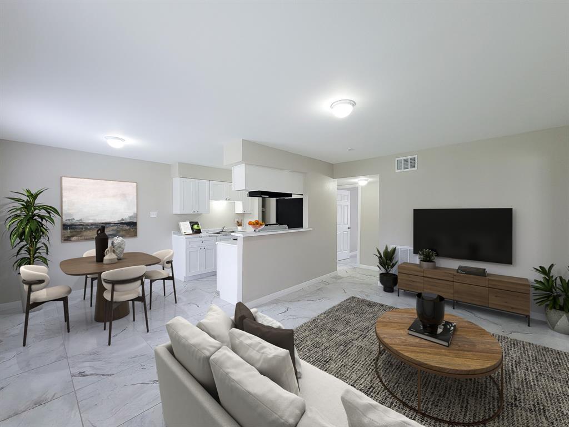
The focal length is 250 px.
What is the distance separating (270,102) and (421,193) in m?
3.30

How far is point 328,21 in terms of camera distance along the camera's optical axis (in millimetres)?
1429

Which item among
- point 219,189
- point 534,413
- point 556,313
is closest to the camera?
point 534,413

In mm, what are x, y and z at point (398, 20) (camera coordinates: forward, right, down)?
(1409, 649, -1100)

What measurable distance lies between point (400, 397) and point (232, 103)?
9.84 feet

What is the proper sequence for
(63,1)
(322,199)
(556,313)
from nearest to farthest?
(63,1)
(556,313)
(322,199)

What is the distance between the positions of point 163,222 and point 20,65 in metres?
4.03

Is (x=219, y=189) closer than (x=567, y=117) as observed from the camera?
No

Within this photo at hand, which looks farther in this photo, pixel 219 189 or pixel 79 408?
pixel 219 189

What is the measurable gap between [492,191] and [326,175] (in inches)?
111

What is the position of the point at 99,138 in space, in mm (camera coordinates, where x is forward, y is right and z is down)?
(3707, -2777, -1123)

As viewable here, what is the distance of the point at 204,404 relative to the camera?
1.12m

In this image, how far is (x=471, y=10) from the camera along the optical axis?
1.34 m

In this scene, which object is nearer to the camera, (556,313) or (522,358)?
(522,358)

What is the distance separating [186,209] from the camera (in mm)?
5660

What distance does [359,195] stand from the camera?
22.1 feet

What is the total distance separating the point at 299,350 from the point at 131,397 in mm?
1524

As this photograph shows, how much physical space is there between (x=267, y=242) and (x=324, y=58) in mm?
2957

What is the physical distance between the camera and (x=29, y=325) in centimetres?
314

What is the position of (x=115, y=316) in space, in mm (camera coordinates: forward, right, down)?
(3324, -2281, 1389)

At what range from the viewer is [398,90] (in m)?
2.20

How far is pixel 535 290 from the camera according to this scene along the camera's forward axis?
11.1 feet

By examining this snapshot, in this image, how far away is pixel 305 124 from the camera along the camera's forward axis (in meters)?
3.07
